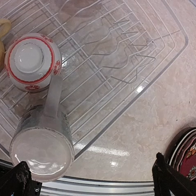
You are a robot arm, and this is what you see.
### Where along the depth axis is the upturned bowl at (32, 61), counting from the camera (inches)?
8 inches, roughly.

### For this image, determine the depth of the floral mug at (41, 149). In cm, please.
It's roughly 14 centimetres from the lens.

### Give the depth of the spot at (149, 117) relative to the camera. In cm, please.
About 37 centimetres from the camera.

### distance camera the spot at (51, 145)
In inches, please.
Around 6 inches.

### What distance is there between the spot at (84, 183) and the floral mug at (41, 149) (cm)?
Around 26 centimetres.

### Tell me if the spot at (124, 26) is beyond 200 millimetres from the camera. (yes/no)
yes

